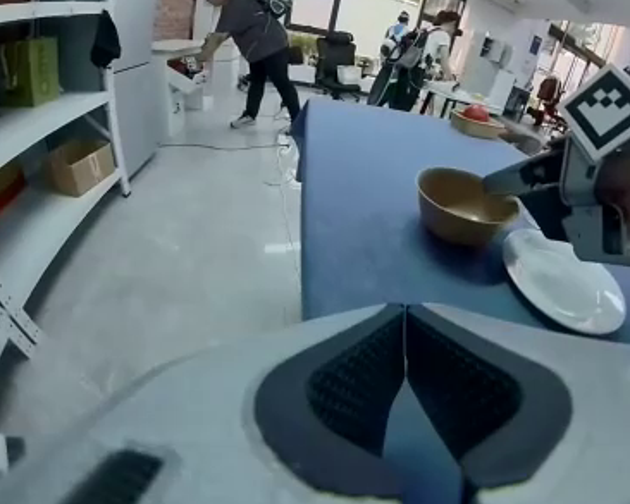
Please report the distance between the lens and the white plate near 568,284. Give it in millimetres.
187

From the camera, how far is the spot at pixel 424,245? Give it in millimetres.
240

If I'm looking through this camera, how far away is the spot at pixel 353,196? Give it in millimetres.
295

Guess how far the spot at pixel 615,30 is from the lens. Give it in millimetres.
1609

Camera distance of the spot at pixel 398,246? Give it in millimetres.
238

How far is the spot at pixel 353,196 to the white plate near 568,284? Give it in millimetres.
256

